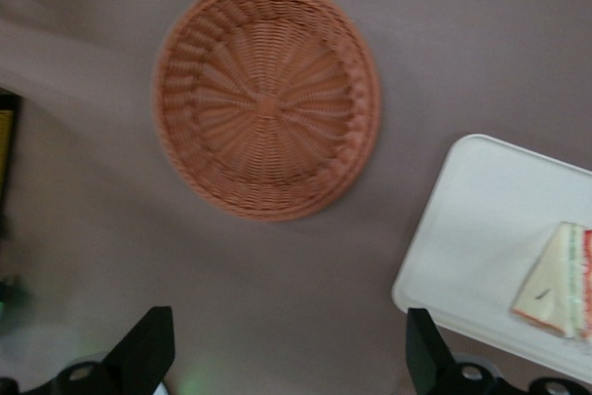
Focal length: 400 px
So how far away from us is the sandwich located at x=563, y=281 in this picture in centimeters? Just the number. 52.0
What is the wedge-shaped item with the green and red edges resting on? It is resting on a white tray.
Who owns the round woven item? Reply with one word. Unknown
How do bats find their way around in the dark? Most bats make high-pitched sounds and listen for the echoes.
What's the z-distance of the object located at x=505, y=36 from the camera in centimeters? Just the number. 47.6
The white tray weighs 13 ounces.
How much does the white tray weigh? 13 ounces
Estimate the basket located at x=267, y=99's real width, not how big it looks in the image. Answer in centimeters. Just the number. 28.7
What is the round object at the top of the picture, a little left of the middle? A woven basket
